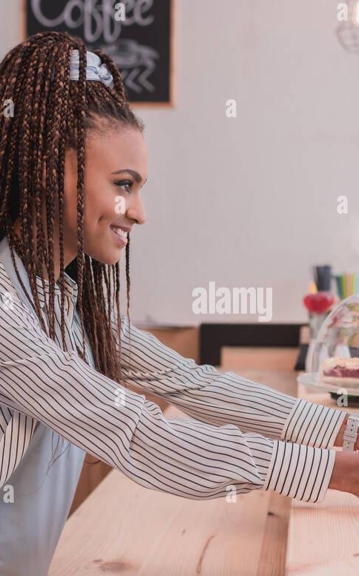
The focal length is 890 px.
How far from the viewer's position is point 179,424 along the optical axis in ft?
3.67

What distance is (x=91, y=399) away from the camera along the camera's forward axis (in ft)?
3.55

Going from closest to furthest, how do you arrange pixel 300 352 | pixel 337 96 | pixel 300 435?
pixel 300 435 < pixel 300 352 < pixel 337 96

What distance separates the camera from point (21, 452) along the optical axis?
1142 mm

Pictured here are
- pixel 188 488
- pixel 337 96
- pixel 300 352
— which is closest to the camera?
pixel 188 488

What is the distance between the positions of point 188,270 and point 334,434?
273 cm

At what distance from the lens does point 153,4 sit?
13.1 feet

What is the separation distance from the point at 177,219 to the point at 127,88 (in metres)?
0.64

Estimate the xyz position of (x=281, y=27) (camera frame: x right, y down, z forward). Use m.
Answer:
(0.45, -1.14, 3.94)

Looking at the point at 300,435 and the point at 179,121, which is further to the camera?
the point at 179,121

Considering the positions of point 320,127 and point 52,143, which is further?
point 320,127

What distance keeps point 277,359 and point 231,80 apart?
133cm

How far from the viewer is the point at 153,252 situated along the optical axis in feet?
13.2

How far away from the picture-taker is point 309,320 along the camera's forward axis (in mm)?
3315

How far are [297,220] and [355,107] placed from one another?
0.55 meters

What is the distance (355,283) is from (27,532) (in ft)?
8.17

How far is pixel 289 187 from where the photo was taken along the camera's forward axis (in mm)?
3962

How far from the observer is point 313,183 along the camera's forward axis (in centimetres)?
394

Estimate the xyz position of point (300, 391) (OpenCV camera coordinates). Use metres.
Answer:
(0.30, 0.25, 2.17)

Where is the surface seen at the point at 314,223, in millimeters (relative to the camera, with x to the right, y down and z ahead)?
(600, -287, 3946)

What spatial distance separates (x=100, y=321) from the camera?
1.40 m

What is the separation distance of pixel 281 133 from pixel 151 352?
263 centimetres

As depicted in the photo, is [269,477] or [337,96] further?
[337,96]
